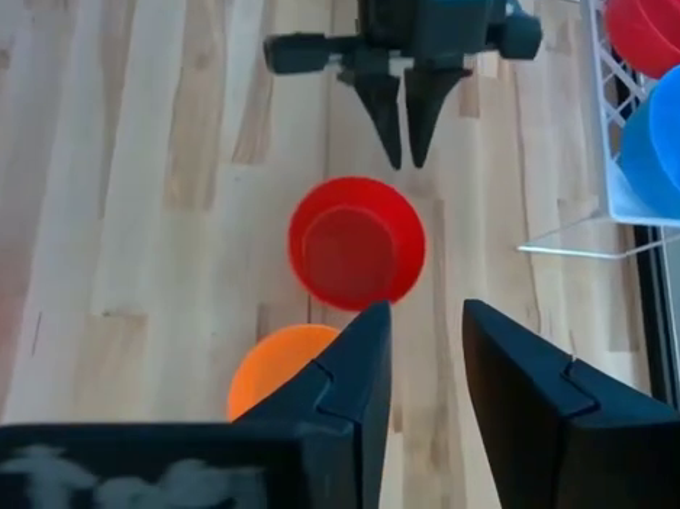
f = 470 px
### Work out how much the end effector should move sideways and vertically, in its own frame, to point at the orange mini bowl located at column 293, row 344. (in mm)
You'd move 92 mm left and 156 mm down.

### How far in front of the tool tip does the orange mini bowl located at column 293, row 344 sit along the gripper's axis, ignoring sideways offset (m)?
Approx. 0.239 m.

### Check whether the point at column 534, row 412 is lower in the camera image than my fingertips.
Yes.

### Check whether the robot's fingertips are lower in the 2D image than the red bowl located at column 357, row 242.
Yes.

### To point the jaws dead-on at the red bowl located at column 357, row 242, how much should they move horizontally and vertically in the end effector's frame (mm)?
Shift 44 mm left and 99 mm down.

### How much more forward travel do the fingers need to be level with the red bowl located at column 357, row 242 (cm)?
Close to 32.4 cm.

